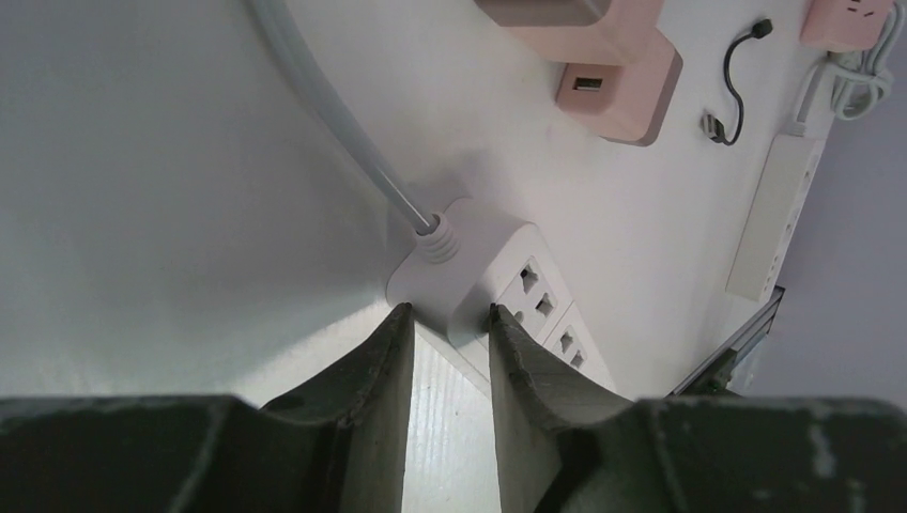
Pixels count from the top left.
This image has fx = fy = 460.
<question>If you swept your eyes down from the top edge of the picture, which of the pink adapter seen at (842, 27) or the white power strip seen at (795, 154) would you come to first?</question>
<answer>the pink adapter</answer>
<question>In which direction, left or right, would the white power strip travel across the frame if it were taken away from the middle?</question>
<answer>right</answer>
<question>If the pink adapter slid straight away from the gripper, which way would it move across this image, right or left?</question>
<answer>right</answer>
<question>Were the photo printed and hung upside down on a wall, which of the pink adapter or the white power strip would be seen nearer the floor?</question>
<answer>the pink adapter</answer>
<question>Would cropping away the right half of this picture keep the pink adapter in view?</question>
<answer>no</answer>
